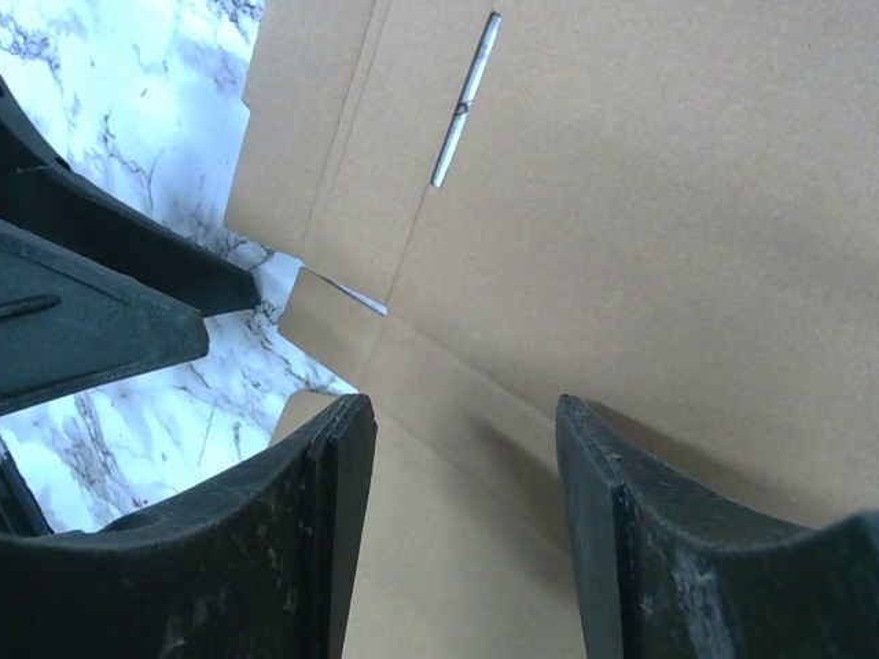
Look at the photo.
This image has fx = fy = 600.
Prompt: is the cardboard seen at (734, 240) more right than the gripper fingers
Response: Yes

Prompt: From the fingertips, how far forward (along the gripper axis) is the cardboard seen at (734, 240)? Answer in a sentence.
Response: That'd be 0.7 in.

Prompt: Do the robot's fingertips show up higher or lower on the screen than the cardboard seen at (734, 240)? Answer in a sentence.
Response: The robot's fingertips are lower in the frame.

